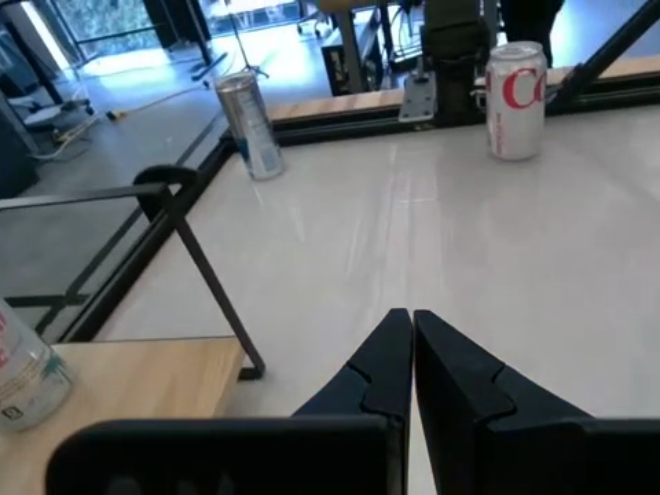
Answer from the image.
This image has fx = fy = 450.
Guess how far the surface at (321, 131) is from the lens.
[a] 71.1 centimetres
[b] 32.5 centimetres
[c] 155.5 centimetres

[a]

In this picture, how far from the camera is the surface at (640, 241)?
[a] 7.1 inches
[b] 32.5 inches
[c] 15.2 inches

[c]

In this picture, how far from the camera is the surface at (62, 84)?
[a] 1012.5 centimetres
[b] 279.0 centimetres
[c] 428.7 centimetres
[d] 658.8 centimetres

[c]

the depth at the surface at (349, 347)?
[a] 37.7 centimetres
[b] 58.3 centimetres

[a]

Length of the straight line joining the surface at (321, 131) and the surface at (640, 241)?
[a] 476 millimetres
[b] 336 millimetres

[a]

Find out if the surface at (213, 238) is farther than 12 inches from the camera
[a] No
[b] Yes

[b]

